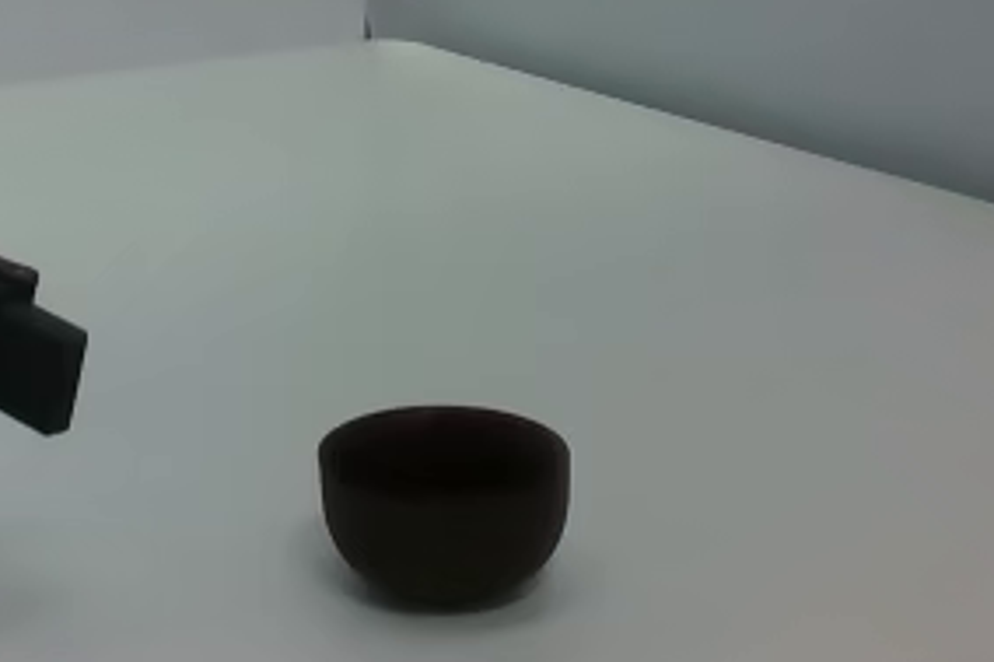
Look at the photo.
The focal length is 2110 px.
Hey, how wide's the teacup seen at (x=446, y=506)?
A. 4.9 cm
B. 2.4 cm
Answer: A. 4.9 cm
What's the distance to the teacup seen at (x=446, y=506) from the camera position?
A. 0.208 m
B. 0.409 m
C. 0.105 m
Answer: B. 0.409 m
